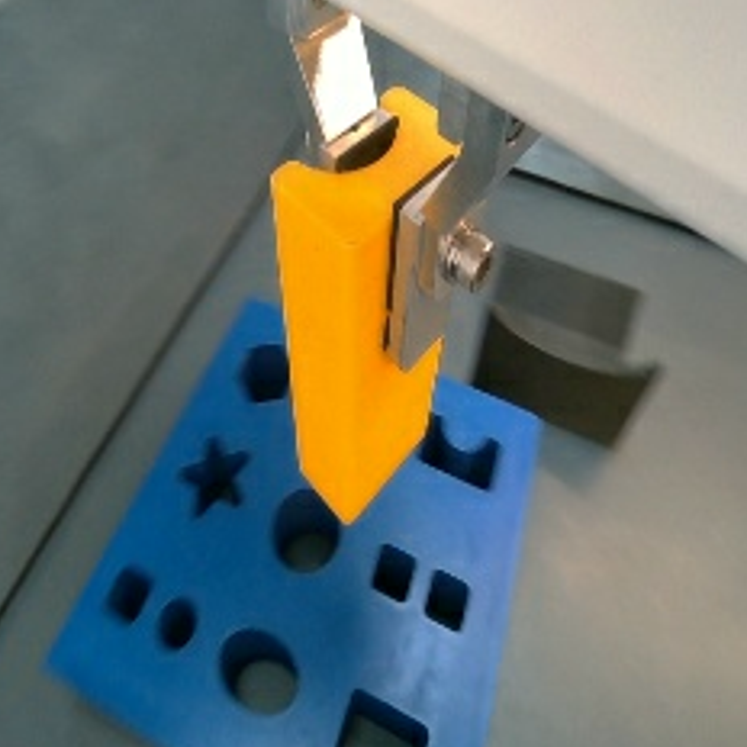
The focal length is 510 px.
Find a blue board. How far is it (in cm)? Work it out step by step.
Location: (281, 652)
Endpoints: (132, 506), (498, 656)
Apparent size = sqrt((498 - 132)**2 + (656 - 506)**2) = 396 px
Actual size ~ 22.6 cm
Distance from the camera = focal length * actual size / apparent size = 510 * 22.6 / 396 = 29.1 cm
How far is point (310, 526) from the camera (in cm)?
34.6
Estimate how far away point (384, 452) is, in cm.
18.1
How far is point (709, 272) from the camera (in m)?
0.479
